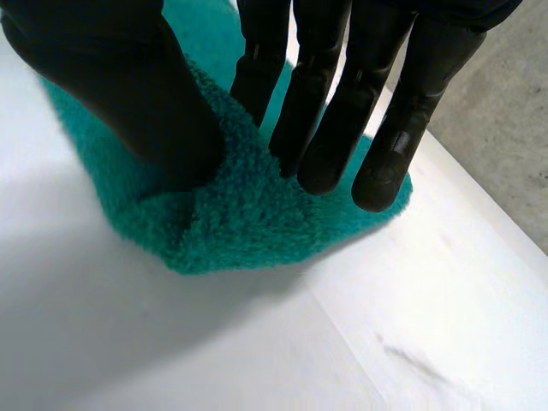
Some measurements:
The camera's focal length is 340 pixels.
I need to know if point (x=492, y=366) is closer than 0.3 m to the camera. Yes
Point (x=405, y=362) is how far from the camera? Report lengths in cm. Approx. 16.8 cm
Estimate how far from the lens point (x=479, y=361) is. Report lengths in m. Approx. 0.207 m
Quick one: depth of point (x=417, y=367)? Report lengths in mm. Approx. 171 mm
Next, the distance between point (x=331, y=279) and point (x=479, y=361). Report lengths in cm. Approx. 11.8 cm
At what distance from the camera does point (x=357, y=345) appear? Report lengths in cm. Approx. 15.7 cm
